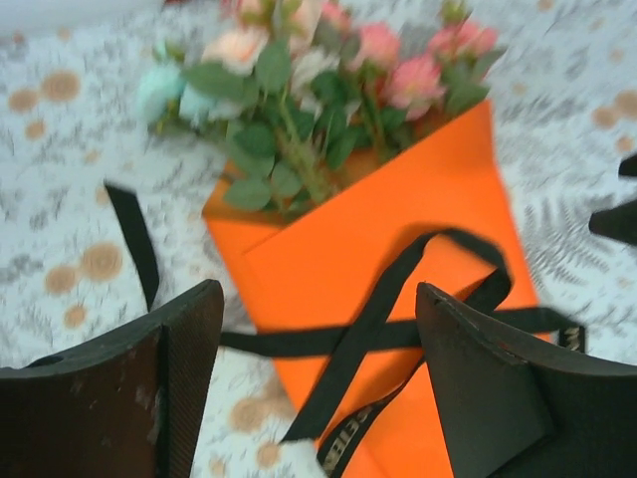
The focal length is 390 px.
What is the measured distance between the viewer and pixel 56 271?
1.227 ft

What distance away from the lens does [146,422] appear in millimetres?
85

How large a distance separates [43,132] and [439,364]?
45.9 centimetres

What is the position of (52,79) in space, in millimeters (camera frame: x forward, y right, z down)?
(421, -287, -175)

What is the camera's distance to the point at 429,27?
1.521 ft

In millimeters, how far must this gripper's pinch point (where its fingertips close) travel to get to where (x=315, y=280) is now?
183

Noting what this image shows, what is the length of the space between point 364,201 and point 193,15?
1.029 ft

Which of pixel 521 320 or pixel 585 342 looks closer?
pixel 521 320

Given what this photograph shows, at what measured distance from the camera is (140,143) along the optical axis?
1.343 feet

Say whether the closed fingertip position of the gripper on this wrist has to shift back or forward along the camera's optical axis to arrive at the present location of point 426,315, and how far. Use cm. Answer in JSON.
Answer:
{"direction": "back", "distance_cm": 1.8}

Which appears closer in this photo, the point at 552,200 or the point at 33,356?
the point at 33,356

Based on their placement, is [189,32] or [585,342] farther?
[189,32]

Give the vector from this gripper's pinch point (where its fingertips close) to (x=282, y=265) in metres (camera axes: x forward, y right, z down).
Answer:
(0.183, -0.029, 0.003)

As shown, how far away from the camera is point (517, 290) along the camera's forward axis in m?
0.344

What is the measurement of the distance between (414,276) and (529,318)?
109mm

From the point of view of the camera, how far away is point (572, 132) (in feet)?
1.451

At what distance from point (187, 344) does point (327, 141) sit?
0.283 metres

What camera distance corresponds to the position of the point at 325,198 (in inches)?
13.66

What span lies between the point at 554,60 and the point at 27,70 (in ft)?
1.987

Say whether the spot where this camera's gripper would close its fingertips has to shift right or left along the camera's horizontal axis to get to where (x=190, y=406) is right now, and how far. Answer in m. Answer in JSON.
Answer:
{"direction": "left", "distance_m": 0.037}

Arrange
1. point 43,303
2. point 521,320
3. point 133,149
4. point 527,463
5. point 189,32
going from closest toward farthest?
point 527,463, point 521,320, point 43,303, point 133,149, point 189,32

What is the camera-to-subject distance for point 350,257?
336 mm

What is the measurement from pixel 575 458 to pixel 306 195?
31.0cm

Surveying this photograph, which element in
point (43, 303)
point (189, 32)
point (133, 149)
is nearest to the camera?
point (43, 303)

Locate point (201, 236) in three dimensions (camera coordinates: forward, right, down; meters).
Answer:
(0.390, -0.113, -0.003)

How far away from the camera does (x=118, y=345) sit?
0.277 ft

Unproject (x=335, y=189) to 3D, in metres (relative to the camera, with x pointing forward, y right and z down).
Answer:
(0.349, 0.019, -0.045)
